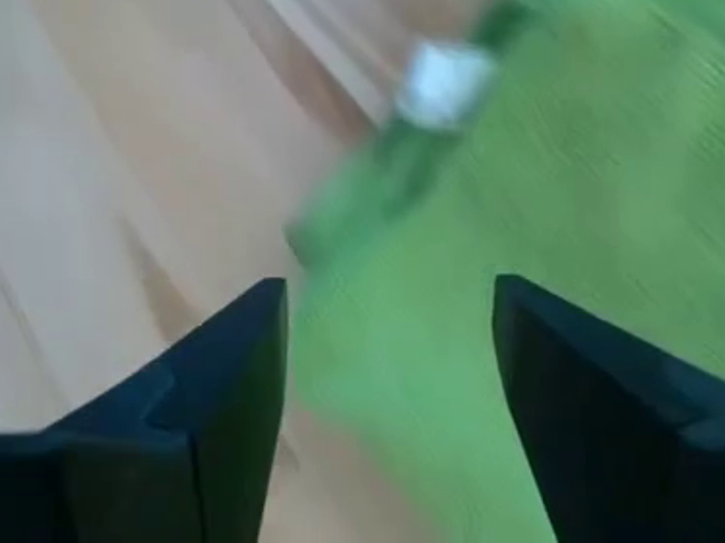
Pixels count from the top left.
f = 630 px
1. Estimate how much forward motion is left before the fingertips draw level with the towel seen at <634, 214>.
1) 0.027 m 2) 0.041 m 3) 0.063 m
3) 0.063 m
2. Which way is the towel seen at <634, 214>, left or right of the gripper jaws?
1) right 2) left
1) right
